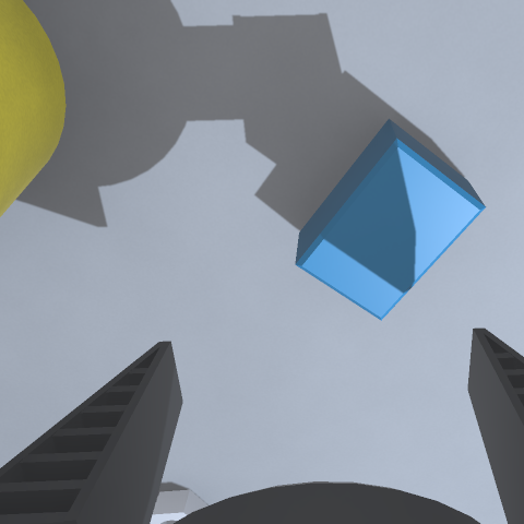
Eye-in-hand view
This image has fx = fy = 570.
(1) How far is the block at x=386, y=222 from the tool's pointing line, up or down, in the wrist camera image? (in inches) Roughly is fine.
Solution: Go 1 inch up.
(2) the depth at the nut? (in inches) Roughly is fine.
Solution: Close to 8 inches.
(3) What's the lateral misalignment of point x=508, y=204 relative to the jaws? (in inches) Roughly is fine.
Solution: Maybe 2 inches right.
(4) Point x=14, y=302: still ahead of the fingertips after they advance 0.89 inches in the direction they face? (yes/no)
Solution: Yes
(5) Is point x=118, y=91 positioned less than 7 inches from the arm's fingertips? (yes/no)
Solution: Yes
